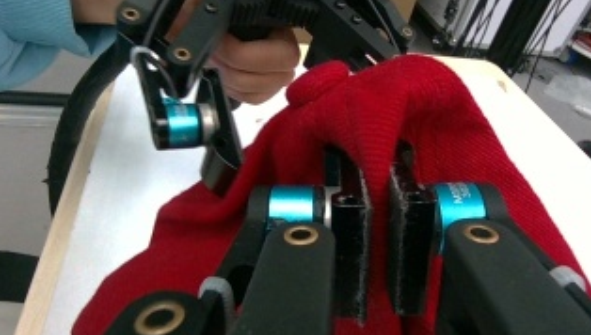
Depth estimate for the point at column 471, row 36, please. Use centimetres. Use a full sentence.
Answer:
Seen from the camera, the point at column 471, row 36 lies at a depth of 194.9 cm.
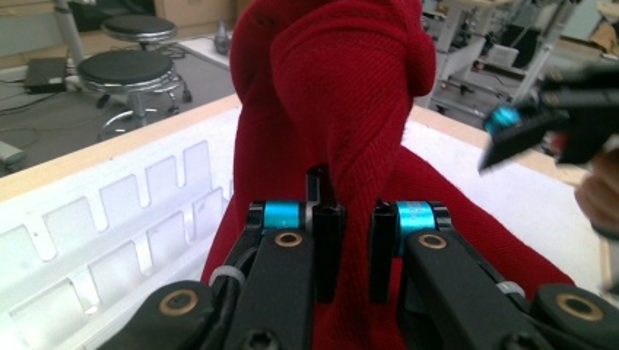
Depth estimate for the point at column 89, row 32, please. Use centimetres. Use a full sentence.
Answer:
Seen from the camera, the point at column 89, row 32 lies at a depth of 202.1 cm.
